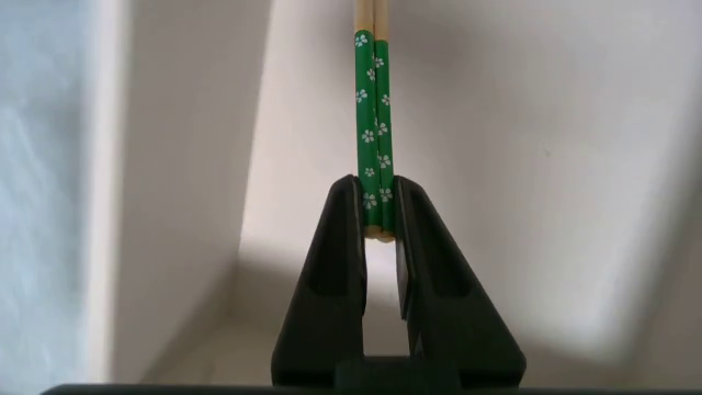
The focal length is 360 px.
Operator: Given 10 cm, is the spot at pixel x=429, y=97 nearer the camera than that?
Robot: No
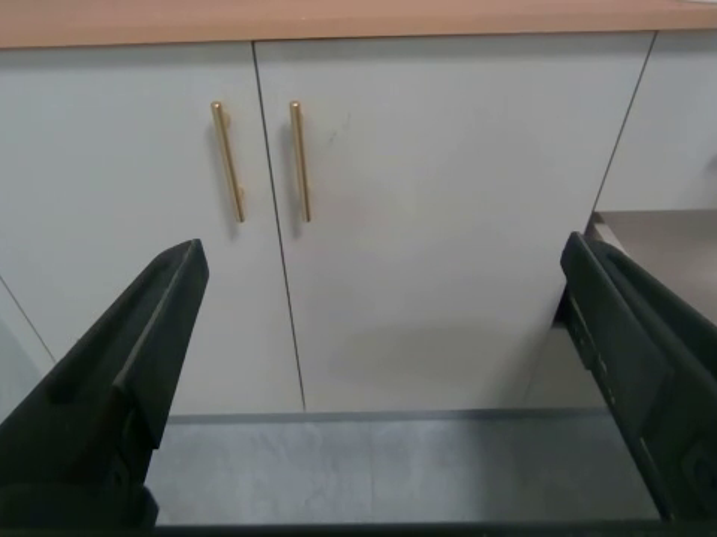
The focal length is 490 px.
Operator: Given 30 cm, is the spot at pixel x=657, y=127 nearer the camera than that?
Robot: No
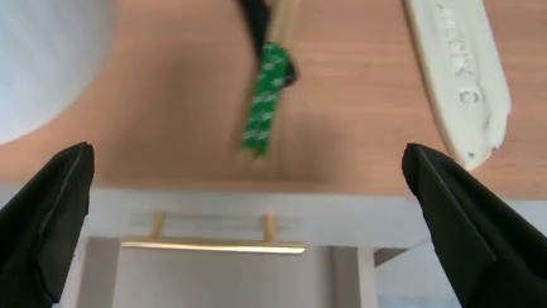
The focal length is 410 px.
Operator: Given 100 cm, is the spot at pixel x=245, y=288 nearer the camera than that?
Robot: Yes
